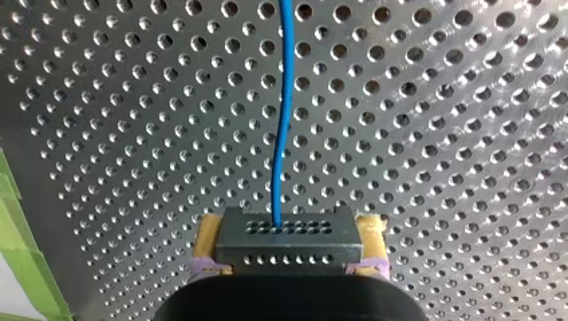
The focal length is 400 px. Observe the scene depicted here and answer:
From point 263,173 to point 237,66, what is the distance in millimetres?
78

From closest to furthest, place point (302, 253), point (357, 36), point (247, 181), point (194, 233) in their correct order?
1. point (302, 253)
2. point (357, 36)
3. point (247, 181)
4. point (194, 233)

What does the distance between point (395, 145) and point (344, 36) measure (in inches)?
3.02

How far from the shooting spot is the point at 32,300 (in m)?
0.428

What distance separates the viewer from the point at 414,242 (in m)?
0.297

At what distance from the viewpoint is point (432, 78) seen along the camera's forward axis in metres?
0.224

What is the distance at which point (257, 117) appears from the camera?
0.255 m

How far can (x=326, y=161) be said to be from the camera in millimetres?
267

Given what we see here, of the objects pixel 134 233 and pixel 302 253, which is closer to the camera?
pixel 302 253

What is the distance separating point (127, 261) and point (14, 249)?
11.5 cm

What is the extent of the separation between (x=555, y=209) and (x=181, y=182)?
25.4 centimetres

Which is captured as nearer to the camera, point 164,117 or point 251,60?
point 251,60

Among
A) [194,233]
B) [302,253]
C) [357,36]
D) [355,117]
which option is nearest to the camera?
[302,253]

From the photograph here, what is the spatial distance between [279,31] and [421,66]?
0.262 ft

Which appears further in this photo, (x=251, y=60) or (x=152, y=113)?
(x=152, y=113)

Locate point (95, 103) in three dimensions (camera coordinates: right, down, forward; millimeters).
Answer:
(-125, -45, 267)

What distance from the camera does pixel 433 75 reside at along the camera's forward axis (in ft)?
0.735

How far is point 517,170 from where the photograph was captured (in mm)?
250

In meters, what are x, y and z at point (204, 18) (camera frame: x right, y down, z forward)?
(-0.045, -0.085, 0.223)

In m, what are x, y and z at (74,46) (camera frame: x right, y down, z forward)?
(-0.128, -0.076, 0.245)

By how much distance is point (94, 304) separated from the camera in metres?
0.413

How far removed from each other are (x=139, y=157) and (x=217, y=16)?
120mm

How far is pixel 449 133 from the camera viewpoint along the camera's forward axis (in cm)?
24.1
